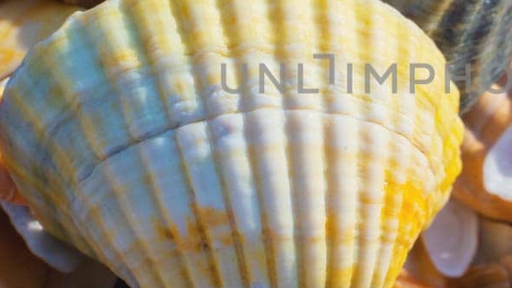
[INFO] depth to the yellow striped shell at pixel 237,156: 98 mm
